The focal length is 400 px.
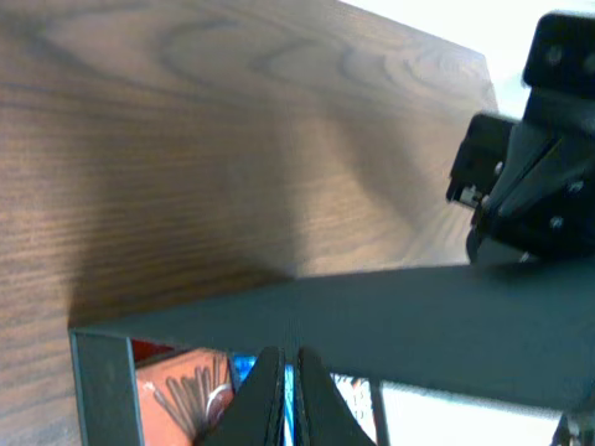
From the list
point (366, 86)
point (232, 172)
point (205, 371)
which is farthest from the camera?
point (366, 86)

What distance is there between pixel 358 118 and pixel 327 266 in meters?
0.198

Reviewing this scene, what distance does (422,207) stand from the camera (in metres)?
0.577

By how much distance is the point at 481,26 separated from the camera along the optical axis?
0.761 m

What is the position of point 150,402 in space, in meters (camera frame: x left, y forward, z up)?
(0.081, 0.217, -0.098)

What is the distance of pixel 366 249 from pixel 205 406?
11.06 inches

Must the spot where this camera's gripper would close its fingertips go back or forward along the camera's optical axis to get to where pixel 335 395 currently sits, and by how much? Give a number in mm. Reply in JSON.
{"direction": "back", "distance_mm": 27}

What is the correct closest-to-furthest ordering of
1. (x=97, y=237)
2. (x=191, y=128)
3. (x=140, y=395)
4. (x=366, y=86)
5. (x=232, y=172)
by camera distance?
(x=140, y=395) → (x=97, y=237) → (x=191, y=128) → (x=232, y=172) → (x=366, y=86)

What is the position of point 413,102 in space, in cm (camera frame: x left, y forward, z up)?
(-17.3, 60.8, 18.1)

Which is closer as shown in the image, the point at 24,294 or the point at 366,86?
the point at 24,294

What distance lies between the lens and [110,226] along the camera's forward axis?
10.61 inches

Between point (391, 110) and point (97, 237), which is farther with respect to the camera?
point (391, 110)

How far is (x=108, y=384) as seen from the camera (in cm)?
21.2

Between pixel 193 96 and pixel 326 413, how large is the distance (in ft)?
1.037

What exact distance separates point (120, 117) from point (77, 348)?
0.160 meters

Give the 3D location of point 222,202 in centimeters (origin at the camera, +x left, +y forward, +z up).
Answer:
(6.3, 33.7, 1.7)

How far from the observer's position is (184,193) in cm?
31.3

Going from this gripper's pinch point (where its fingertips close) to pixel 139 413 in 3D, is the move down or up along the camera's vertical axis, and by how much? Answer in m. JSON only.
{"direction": "down", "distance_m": 0.065}

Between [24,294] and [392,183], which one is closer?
[24,294]

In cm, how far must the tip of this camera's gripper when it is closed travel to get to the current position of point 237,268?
24.7

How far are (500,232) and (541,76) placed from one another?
89 millimetres

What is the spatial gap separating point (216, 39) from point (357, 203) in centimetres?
23.1

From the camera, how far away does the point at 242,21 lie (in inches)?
15.13

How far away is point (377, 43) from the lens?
560mm

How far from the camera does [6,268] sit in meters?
0.224

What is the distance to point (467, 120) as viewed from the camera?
75.3 cm

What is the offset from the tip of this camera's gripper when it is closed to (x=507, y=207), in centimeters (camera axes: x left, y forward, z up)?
(-9.8, 8.8, 4.1)
